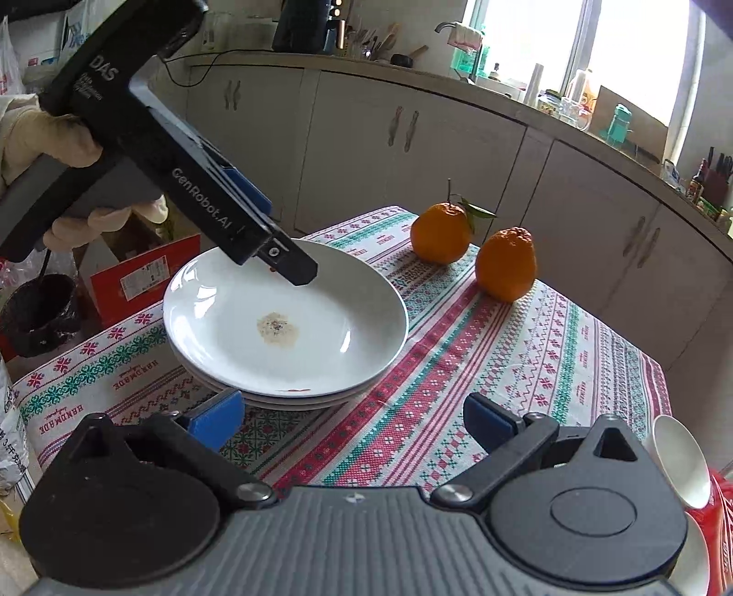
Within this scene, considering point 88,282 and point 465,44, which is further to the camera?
point 465,44

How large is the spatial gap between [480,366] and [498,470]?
256mm

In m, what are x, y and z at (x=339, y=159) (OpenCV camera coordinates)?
(-0.056, -0.564, 1.150)

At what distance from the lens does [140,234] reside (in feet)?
2.950

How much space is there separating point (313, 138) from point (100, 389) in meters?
1.202

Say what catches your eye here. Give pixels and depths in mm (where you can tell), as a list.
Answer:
- red box (142, 275): 681 mm
- dark pot (39, 311)
- patterned tablecloth (527, 348): 343 mm

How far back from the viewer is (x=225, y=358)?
23.1 cm

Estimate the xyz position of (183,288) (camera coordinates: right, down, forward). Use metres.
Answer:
(-0.131, -0.020, 0.237)

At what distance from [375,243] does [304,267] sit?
274 millimetres

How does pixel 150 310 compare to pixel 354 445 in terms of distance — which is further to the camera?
pixel 150 310

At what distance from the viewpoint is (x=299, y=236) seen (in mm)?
1418

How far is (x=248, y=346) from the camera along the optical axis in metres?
0.245

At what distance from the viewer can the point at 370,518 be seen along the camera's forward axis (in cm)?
5.0

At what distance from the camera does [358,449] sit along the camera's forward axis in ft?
0.702

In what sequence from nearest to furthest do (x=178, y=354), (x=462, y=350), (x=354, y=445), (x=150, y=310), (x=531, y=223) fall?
(x=178, y=354), (x=354, y=445), (x=150, y=310), (x=462, y=350), (x=531, y=223)

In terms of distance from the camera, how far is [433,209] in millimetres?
407

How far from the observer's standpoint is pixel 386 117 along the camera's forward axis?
38.86 inches

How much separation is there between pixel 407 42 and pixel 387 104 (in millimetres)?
609
